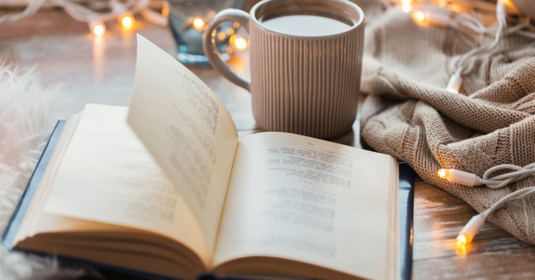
Compare the book page located at [184, 131] with the mug handle: which one is closer to the camera? Answer in a sentence. Of the book page located at [184, 131] and the mug handle, the camera is closer to the book page.
